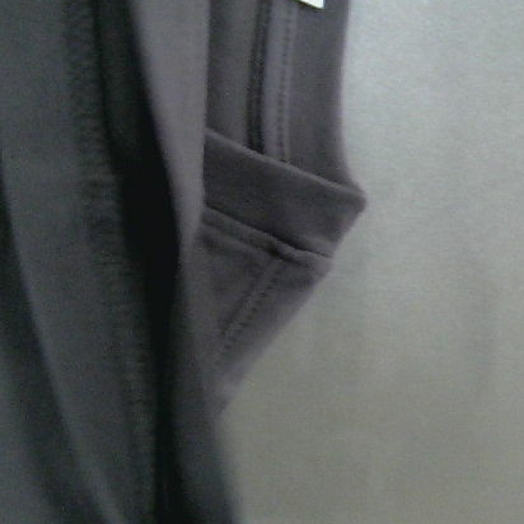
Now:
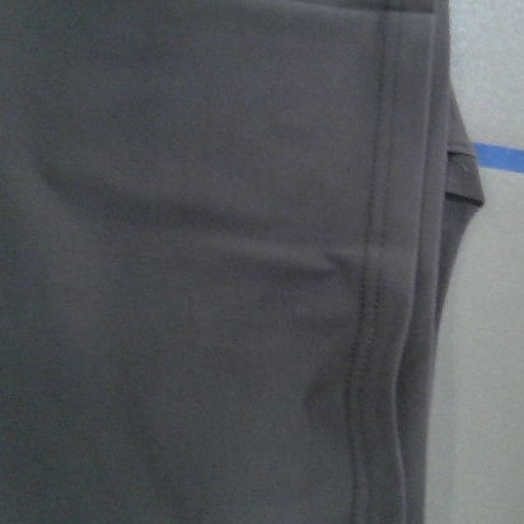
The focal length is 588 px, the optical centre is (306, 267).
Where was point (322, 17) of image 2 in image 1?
out of view
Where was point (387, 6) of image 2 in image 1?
out of view
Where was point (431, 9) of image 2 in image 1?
out of view
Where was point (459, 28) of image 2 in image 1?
out of view
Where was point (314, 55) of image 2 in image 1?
out of view
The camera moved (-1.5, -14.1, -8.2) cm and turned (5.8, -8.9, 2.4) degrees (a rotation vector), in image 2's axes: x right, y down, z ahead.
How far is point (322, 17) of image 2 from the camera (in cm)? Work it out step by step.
Same point in image 1: out of view, so can't triangulate
Depth: about 24.9 cm
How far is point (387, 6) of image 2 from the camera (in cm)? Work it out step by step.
Same point in image 1: out of view, so can't triangulate
Depth: about 25.2 cm
